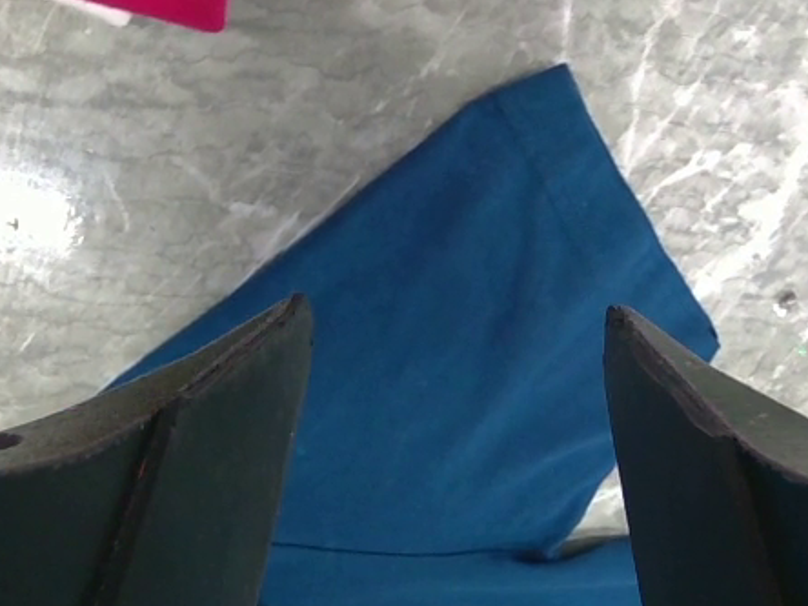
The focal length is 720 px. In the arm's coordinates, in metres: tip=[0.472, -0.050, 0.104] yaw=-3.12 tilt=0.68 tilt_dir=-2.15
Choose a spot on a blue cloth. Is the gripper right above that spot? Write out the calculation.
Blue cloth: pixel (452, 457)
Going straight down, the gripper lands at: (350, 203)
Gap right in the picture ≈ 0.035 m
Gap up in the picture ≈ -0.107 m
Picture right, in the arm's axes = (cos(yaw), sin(yaw)) = (cos(-3.12), sin(-3.12)) = (-1.000, -0.022)
Picture up, in the arm's axes = (-sin(yaw), cos(yaw)) = (0.022, -1.000)
Move = gap right × picture right + gap up × picture up = 0.035 × (-1.000, -0.022) + (-0.107) × (0.022, -1.000) = (-0.037, 0.106) m
Target = tip + move = (0.472, -0.050) + (-0.037, 0.106) = (0.435, 0.056) m
Distance to move = √((-0.037)² + 0.106²) = 0.112 m
Lined up (within 0.02 m)? 0.112 ≥ 0.02, so no
